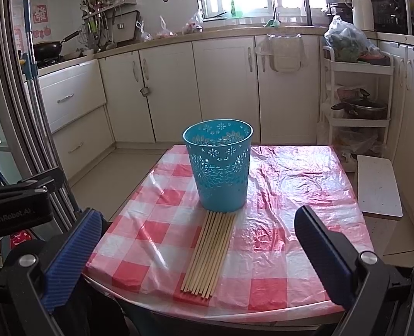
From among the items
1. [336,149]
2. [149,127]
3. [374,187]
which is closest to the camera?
[374,187]

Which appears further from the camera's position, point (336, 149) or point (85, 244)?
point (336, 149)

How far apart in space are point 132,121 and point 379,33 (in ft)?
5.690

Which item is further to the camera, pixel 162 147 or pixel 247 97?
pixel 162 147

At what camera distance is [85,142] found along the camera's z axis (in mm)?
1466

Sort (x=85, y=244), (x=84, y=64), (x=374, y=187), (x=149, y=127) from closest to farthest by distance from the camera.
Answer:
(x=85, y=244), (x=374, y=187), (x=84, y=64), (x=149, y=127)

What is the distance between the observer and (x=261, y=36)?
3.734 ft

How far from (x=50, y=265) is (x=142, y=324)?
1.842 feet

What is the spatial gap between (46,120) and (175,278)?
631 millimetres

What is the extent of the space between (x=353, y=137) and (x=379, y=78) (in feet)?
1.267

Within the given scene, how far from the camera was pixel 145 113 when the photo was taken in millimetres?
1586

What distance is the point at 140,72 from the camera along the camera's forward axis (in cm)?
142.5

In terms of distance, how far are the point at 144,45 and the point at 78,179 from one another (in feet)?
3.267

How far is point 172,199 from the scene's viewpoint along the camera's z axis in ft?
1.752

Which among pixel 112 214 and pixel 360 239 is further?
pixel 112 214

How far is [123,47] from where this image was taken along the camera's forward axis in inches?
53.50

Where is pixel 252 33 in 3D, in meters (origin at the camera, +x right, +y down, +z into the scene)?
(0.262, -0.739, 1.147)

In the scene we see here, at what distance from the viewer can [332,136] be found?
1111 mm

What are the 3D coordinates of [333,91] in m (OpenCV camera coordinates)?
(0.615, -0.351, 0.987)

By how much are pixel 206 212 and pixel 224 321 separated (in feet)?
0.783

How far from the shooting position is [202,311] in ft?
0.968

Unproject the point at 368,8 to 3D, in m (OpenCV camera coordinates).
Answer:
(0.957, -0.887, 0.896)

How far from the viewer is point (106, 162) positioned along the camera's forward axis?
5.432 ft
